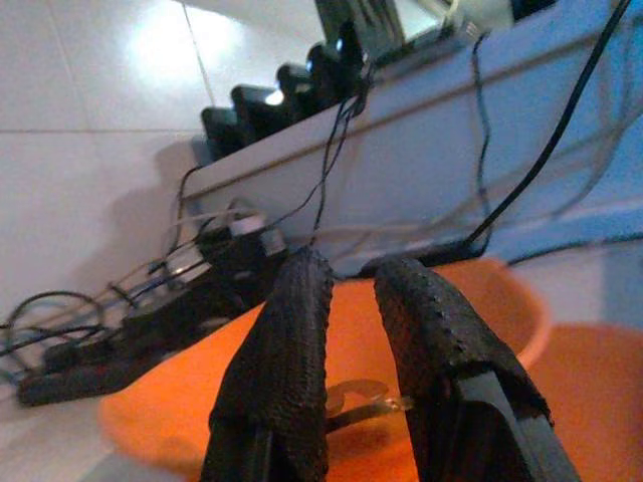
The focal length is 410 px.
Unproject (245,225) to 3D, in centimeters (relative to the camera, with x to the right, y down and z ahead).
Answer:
(-11.5, -2.8, 58.4)

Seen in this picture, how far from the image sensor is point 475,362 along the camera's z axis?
61 millimetres

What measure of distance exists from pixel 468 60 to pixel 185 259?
0.43m

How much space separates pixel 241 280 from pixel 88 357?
197 millimetres

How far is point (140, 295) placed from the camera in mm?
558

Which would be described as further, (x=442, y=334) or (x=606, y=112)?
(x=606, y=112)

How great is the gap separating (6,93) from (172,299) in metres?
0.41

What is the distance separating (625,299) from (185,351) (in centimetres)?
30.7

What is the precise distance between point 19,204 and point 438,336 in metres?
0.64

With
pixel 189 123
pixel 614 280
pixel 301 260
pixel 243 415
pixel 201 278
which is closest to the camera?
pixel 243 415

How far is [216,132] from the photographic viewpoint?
727mm

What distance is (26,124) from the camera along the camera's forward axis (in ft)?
1.85

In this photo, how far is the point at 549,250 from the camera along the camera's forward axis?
0.43 metres

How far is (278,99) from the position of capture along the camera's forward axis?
70.7 centimetres

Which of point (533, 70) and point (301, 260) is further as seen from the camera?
point (533, 70)

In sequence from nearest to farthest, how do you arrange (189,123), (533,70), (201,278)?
(533,70) < (201,278) < (189,123)

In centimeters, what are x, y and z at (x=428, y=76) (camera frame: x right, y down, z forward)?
(11.6, -19.0, 45.3)

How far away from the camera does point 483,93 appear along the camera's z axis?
44.0cm

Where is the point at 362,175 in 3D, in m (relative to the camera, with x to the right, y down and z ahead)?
(0.050, -0.094, 0.547)

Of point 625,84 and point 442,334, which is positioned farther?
point 625,84

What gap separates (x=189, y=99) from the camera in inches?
31.48

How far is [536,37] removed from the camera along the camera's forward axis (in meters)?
0.39

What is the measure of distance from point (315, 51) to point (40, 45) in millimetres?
420
